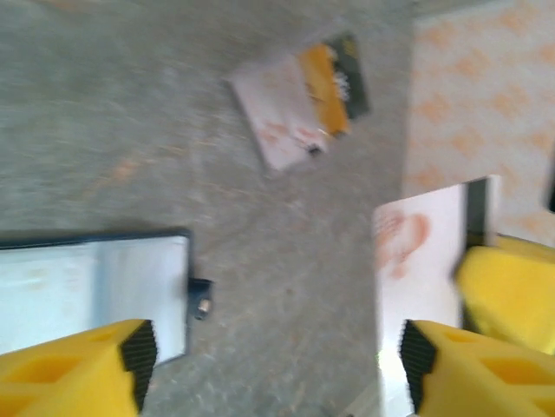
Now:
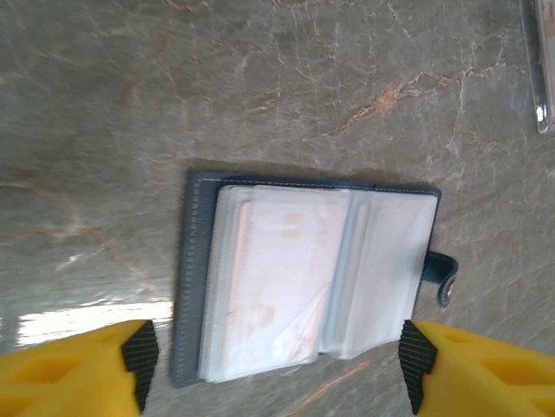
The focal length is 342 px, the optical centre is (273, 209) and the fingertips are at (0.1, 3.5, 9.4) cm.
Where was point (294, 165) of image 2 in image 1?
[37, 228]
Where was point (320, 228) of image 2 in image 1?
[69, 277]
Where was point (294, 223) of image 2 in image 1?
[38, 277]
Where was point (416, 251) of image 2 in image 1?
[175, 281]
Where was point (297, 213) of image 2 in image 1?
[39, 268]
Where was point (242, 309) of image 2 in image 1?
out of view
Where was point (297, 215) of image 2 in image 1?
[40, 270]
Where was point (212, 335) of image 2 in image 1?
out of view
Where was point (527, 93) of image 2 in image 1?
[254, 153]
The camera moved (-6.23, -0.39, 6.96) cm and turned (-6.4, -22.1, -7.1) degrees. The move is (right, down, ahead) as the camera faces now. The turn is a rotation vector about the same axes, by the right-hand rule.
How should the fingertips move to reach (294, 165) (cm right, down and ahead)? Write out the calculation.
Same point in image 1: (37, 228)
Lens distortion: small
With the camera's turn undone = (37, 228) rotated by (6.4, 22.1, 7.1) degrees = (198, 172)
Disparity in x = 198 - 294 = -96 px
Pixels from centre = 198 - 273 = -75 px
Depth = (focal length × move right - pixels from centre × move ahead) / disparity = (342 × (-6.23) - (-75) × 6.96) / (-96) = (-2130.66 - (-522)) / (-96) = -1608.66 / (-96) = 16.8 cm
Right of the camera = (x - centre x) × depth / focal length = (294 - 273) × 16.8 / 342 = 1.0 cm
Down from the camera = (y - centre y) × depth / focal length = (165 - 209) × 16.8 / 342 = -2.2 cm
From the fingertips = (right, down, depth) - fingertips = (1.0, -2.2, 16.8) - (0.1, 3.5, 9.4) = (0.9, -5.7, 7.4) cm
Is that point where the fingertips would close? no
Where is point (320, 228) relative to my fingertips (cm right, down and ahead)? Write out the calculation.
Same point in image 1: (69, 277)
Lens distortion: small
With the camera's turn undone = (69, 277) rotated by (6.4, 22.1, 7.1) degrees = (218, 217)
Disparity in x = 218 - 320 = -102 px
Pixels from centre = 218 - 273 = -55 px
Depth = (focal length × move right - pixels from centre × move ahead) / disparity = (342 × (-6.23) - (-55) × 6.96) / (-102) = (-2130.66 - (-382.8)) / (-102) = -1747.86 / (-102) = 17.1 cm
Right of the camera = (x - centre x) × depth / focal length = (320 - 273) × 17.1 / 342 = 2.4 cm
Down from the camera = (y - centre y) × depth / focal length = (228 - 209) × 17.1 / 342 = 1.0 cm
From the fingertips = (right, down, depth) - fingertips = (2.4, 1.0, 17.1) - (0.1, 3.5, 9.4) = (2.3, -2.5, 7.7) cm
Is that point where the fingertips would close? no
